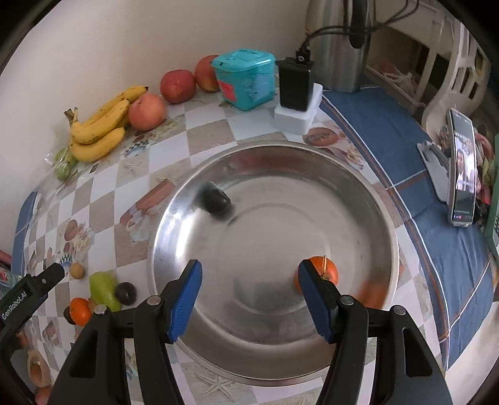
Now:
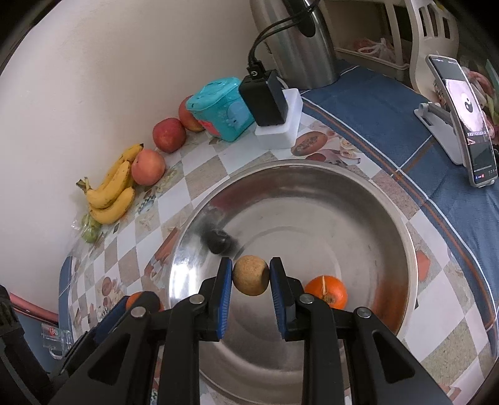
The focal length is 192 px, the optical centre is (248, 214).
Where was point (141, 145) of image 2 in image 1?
[146, 88]
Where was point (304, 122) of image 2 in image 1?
[319, 117]
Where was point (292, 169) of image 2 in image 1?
[308, 154]
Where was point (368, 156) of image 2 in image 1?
[370, 166]
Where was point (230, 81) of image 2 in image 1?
[265, 55]
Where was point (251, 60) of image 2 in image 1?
[303, 46]
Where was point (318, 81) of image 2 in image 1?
[340, 86]
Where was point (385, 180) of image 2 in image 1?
[380, 191]
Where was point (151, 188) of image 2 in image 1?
[144, 133]
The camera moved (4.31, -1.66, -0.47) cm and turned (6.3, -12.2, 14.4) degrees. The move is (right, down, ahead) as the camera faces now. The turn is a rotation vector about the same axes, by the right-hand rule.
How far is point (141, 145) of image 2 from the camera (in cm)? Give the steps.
Match in image 1: (146, 88)
Lens distortion: too large to triangulate
Depth by eye ≈ 35.4 cm
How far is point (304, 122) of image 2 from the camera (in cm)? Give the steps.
Match in image 1: (319, 117)
Lens distortion: too large to triangulate
Depth by eye ≈ 25.1 cm
